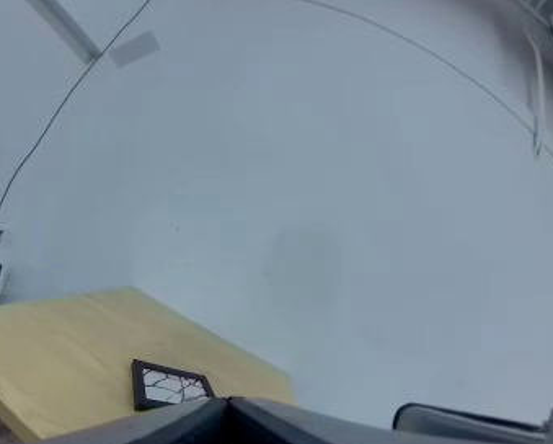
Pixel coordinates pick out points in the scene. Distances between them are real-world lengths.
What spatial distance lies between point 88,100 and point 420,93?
1.272 metres

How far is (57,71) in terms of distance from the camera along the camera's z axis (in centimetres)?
61.3

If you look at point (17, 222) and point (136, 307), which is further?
point (17, 222)

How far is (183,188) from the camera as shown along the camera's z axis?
2.510 feet

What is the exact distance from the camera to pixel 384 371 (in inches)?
28.07

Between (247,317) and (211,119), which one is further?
(211,119)

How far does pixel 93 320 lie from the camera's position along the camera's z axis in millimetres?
381

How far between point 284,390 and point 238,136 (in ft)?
2.558

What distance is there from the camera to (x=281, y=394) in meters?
0.524

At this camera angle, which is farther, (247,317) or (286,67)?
(286,67)

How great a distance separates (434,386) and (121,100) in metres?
1.565

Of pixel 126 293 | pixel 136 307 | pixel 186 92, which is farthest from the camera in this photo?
pixel 186 92

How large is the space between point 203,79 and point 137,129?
29.8 centimetres

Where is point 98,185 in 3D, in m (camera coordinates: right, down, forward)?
(-0.620, -0.158, 0.744)

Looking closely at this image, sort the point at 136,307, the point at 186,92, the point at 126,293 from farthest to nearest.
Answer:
1. the point at 186,92
2. the point at 126,293
3. the point at 136,307

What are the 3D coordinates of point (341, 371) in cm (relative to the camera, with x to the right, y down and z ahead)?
(22.8, 46.5, 70.3)

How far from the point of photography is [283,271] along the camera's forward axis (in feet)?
2.439

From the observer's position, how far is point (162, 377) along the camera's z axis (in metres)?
0.326

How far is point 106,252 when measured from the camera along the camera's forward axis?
0.708 metres

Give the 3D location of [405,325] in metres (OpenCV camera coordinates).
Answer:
(0.436, 0.319, 0.743)

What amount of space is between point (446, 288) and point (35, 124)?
153.0 cm

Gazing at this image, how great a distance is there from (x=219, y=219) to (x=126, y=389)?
1.826 ft

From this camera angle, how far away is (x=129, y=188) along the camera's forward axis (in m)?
0.752
